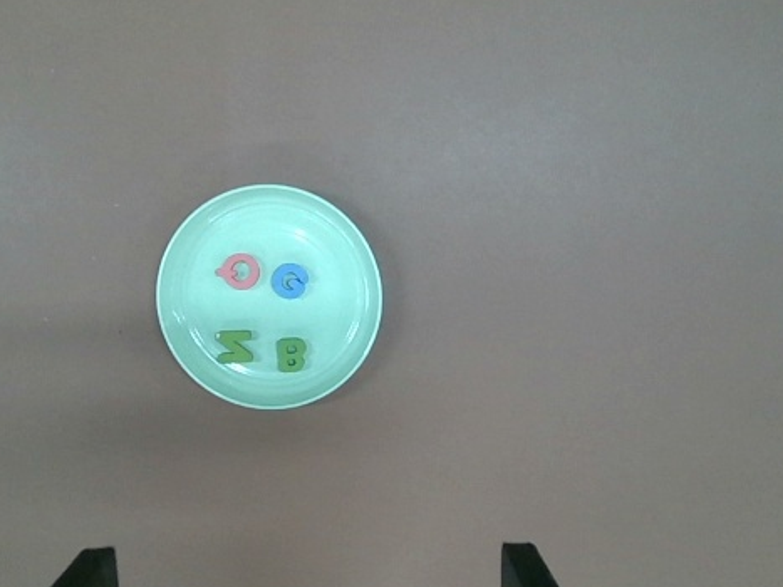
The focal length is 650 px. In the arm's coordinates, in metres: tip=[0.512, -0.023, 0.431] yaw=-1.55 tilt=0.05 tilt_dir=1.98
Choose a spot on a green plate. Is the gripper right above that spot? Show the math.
Green plate: at (269, 287)
Where the gripper would land: (358, 322)
Error right in the picture: about -0.080 m
Error up in the picture: about 0.032 m
Picture right, in the arm's axes = (cos(yaw), sin(yaw)) = (cos(-1.55), sin(-1.55)) = (0.021, -1.000)
Picture up, in the arm's axes = (-sin(yaw), cos(yaw)) = (1.000, 0.021)
Move = error right * picture right + error up * picture up = -0.080 * (0.021, -1.000) + 0.032 * (1.000, 0.021) = (0.030, 0.081) m
New position = tip + move = (0.512, -0.023) + (0.030, 0.081) = (0.542, 0.058) m
Length of the move = sqrt(0.030^2 + 0.081^2) = 0.086 m
Lined up (within 0.02 m)? 0.086 >= 0.02, so no
